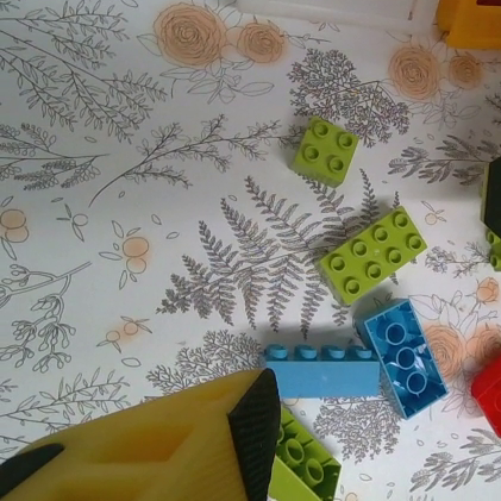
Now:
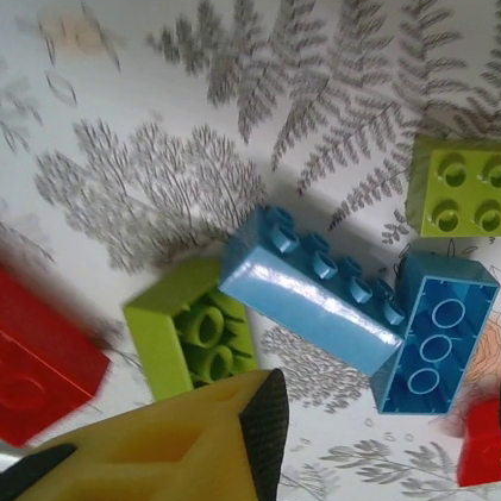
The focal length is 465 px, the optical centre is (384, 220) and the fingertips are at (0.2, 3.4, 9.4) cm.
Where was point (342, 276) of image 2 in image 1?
[322, 351]
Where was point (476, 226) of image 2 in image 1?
[370, 280]
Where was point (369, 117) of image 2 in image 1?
[283, 270]
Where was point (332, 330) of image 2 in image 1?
[335, 382]
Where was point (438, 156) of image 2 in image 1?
[324, 262]
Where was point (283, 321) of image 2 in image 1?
[307, 394]
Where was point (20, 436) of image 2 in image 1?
out of view
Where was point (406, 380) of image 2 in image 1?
[405, 388]
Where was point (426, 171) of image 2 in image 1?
[327, 273]
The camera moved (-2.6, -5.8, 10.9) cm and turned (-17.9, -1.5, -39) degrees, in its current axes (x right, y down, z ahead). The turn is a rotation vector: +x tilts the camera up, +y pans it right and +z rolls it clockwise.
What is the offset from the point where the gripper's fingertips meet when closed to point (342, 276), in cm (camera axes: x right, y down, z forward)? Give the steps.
Same point in image 1: (322, 351)
Lens distortion: small
With the camera's turn undone = (322, 351) rotated by (17.9, 1.5, 39) degrees = (315, 151)
Parallax in y = 151 − 276 = -125 px
Pixels from centre = 151 − 220 = -69 px
Depth = (focal length × move down − pixels from centre × move ahead) ÷ parallax = (465 × (-5.8) − (-69) × 10.9) ÷ (-125) = (-2697 − (-752.1)) ÷ (-125) = -1944.9 ÷ (-125) = 15.6 cm
Right of the camera = (x − centre x) × depth ÷ focal length = (342 − 384) × 15.6 ÷ 465 = -1.4 cm
Down from the camera = (y − centre y) × depth ÷ focal length = (276 − 220) × 15.6 ÷ 465 = 1.9 cm
From the fingertips = (right, down, depth) − fingertips = (-1.4, 1.9, 15.6) − (0.2, 3.4, 9.4) = (-1.6, -1.5, 6.2) cm
If I closed now, would that point be between the fingertips? no
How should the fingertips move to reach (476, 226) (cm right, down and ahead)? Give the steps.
Same point in image 1: (370, 280)
Lens distortion: small
With the camera's turn undone = (370, 280) rotated by (17.9, 1.5, 39) degrees = (395, 126)
Parallax in y = 126 − 226 = -100 px
Pixels from centre = 126 − 220 = -94 px
Depth = (focal length × move down − pixels from centre × move ahead) ÷ parallax = (465 × (-5.8) − (-94) × 10.9) ÷ (-100) = (-2697 − (-1024.6)) ÷ (-100) = -1672.4 ÷ (-100) = 16.7 cm
Right of the camera = (x − centre x) × depth ÷ focal length = (476 − 384) × 16.7 ÷ 465 = 3.3 cm
Down from the camera = (y − centre y) × depth ÷ focal length = (226 − 220) × 16.7 ÷ 465 = 0.2 cm
From the fingertips = (right, down, depth) − fingertips = (3.3, 0.2, 16.7) − (0.2, 3.4, 9.4) = (3.1, -3.2, 7.3) cm
If I closed now, would that point be between the fingertips? no
